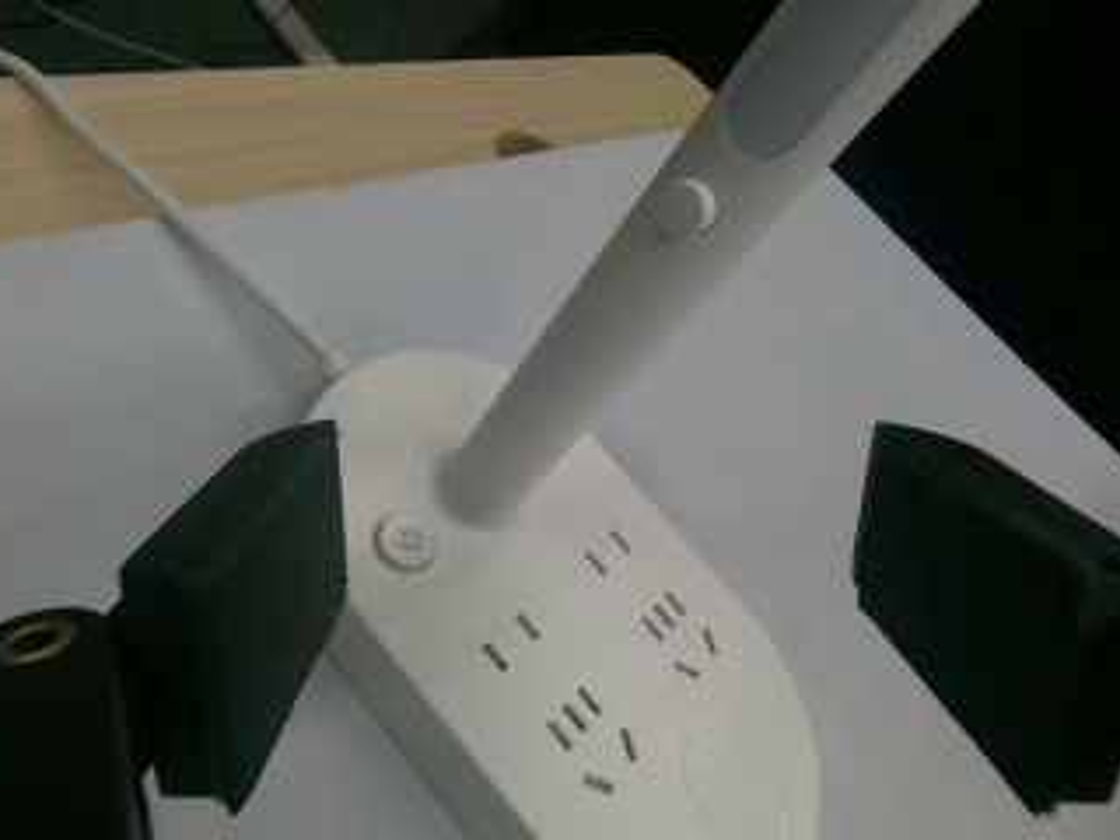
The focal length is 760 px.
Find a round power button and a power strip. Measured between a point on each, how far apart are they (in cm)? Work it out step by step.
Round power button: at (404, 537), depth ≈ 19.2 cm
Power strip: at (561, 663), depth ≈ 19.5 cm
Gap across the image ≈ 5.2 cm
Depth gap = 19.5 - 19.2 = 0.3 cm
Distance = √(gap across the image² + depth gap²) = √(5.2² + 0.3²) = 5.2 cm
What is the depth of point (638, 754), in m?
0.191
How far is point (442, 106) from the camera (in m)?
0.408
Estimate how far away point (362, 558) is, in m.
0.187
